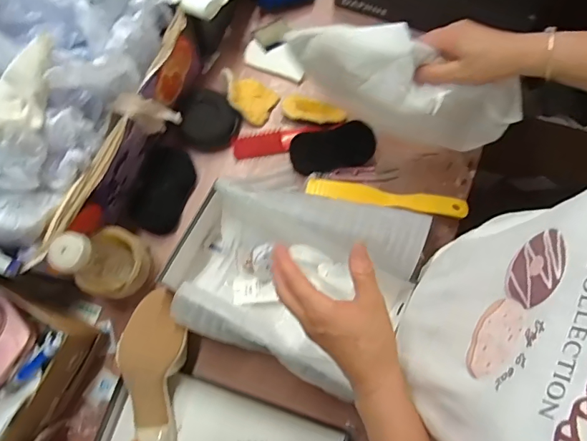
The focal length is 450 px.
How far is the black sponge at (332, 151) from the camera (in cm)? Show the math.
Edges: (289, 156), (375, 140)
Physical size ≈ 12.9 cm
Size in the image = sqrt((375 - 289)^2 + (156 - 140)^2) = 87 px
Depth = focal length * physical size / size in the image = 450 * 12.9 / 87 = 66.7 cm
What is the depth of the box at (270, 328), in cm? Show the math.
Edges: (188, 227), (397, 323)
Physical size ≈ 30.1 cm
Size in the image = sqrt((397 - 188)^2 + (323 - 227)^2) = 230 px
Depth = focal length * physical size / size in the image = 450 * 30.1 / 230 = 58.9 cm
